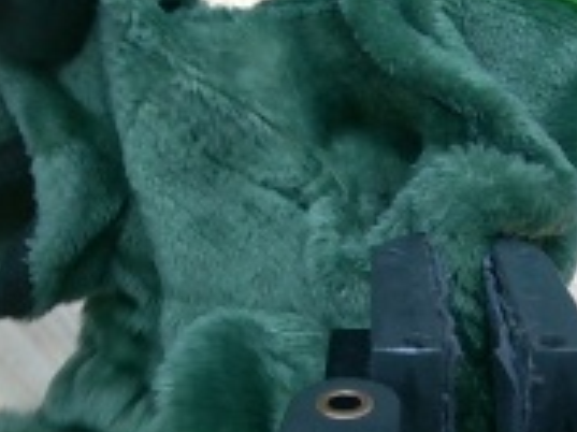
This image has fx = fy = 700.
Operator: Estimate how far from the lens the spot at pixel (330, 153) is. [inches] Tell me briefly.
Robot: In this image, the depth of the spot at pixel (330, 153) is roughly 5.1 in.
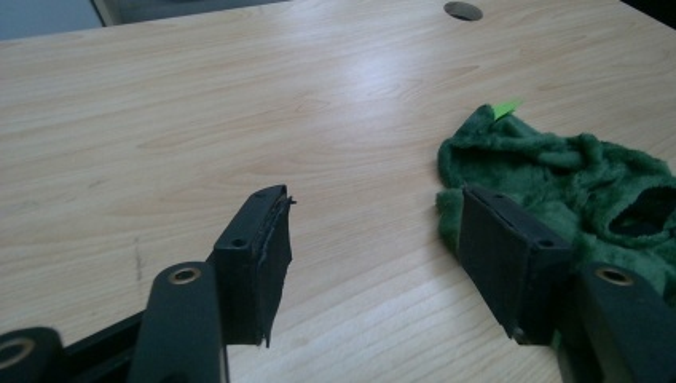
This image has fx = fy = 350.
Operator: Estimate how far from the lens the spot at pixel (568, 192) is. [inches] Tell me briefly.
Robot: In this image, the depth of the spot at pixel (568, 192) is roughly 9.2 in.
